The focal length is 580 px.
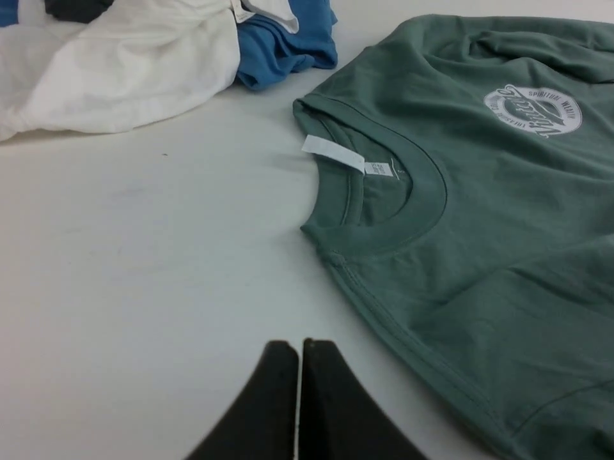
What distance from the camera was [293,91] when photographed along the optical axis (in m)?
0.49

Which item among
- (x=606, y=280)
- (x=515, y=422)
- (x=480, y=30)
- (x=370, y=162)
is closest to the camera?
(x=515, y=422)

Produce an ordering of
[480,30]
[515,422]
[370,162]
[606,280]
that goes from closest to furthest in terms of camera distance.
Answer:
1. [515,422]
2. [606,280]
3. [370,162]
4. [480,30]

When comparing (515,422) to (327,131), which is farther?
(327,131)

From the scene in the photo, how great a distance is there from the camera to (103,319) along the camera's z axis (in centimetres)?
28.4

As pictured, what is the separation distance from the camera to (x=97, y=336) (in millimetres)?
276

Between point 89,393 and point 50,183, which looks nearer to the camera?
point 89,393

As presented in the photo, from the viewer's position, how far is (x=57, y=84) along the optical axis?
39.3 cm

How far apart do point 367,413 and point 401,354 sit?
19.5 centimetres

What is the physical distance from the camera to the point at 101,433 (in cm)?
23.9

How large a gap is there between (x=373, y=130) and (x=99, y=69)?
0.20 metres

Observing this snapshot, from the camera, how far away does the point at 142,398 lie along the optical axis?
0.832ft

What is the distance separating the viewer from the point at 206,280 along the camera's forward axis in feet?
1.02

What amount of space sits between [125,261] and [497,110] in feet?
0.98

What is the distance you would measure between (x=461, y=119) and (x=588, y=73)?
14.8 centimetres

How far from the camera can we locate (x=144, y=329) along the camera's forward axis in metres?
0.28

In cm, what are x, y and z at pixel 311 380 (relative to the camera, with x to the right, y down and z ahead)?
(0.1, 2.5, 9.6)

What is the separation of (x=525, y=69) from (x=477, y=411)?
0.35 m

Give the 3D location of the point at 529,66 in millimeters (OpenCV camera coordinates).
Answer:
(189, -140, 502)

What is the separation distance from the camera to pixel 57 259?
312 mm

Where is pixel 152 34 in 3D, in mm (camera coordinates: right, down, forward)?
(-116, -146, 432)

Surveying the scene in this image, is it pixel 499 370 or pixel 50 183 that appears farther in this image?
pixel 50 183

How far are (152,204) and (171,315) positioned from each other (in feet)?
0.30
